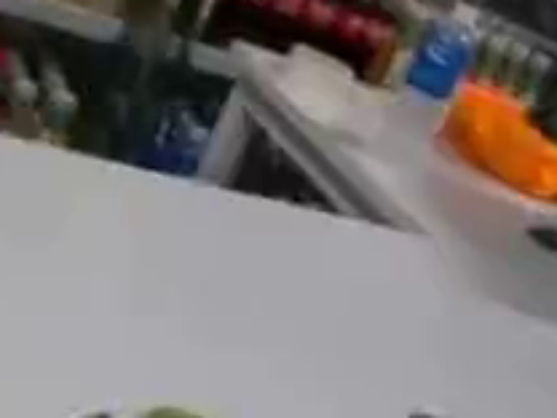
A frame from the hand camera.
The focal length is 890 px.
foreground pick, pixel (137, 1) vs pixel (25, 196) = pixel (25, 196)
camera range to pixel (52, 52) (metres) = 1.54
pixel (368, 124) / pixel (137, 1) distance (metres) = 0.42
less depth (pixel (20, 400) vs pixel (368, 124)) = pixel (20, 400)
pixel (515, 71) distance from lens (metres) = 1.89
